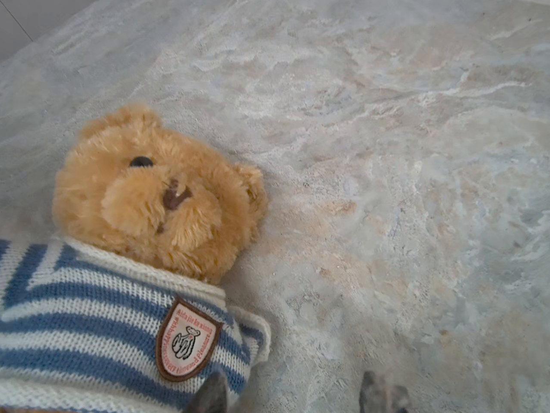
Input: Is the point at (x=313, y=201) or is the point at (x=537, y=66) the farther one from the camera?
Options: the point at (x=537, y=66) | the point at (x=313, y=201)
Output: the point at (x=537, y=66)
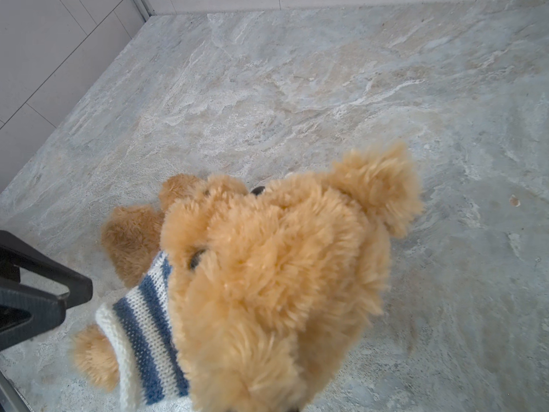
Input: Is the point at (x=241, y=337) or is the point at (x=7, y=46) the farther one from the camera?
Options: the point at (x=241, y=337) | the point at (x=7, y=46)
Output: the point at (x=7, y=46)
